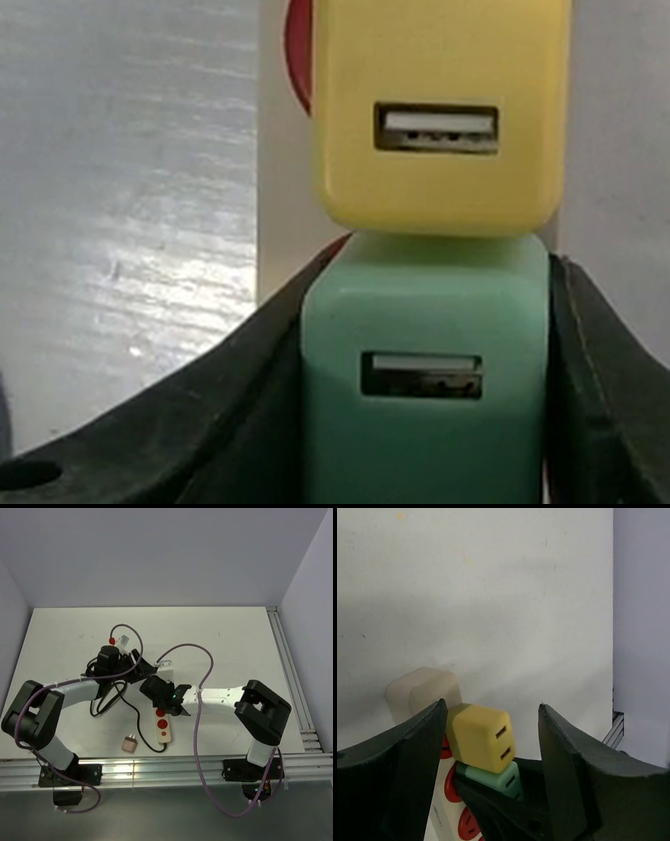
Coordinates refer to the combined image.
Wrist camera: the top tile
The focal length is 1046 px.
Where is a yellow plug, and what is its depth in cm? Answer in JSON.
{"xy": [446, 33], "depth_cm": 9.4}
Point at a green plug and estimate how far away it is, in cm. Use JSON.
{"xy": [422, 444], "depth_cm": 9.9}
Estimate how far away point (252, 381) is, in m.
0.098
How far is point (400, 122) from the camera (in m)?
0.095
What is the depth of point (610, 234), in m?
0.174
